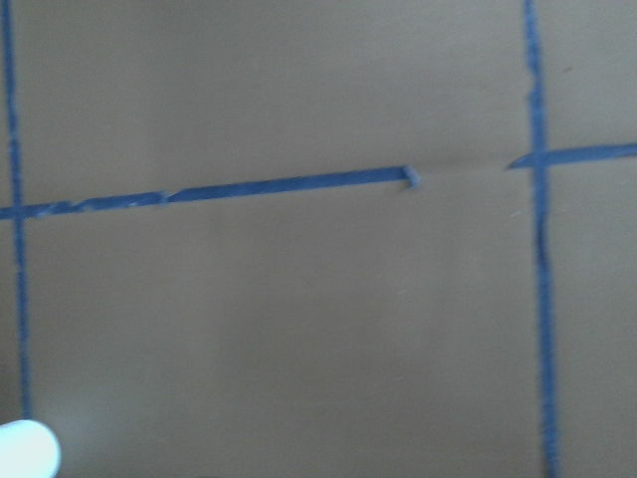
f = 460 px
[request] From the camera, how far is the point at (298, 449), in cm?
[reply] That's 34.1 cm.
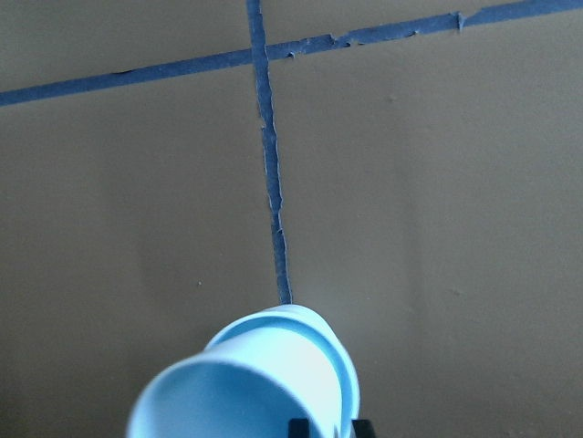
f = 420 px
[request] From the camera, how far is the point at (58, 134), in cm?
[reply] That's 30.3 cm.
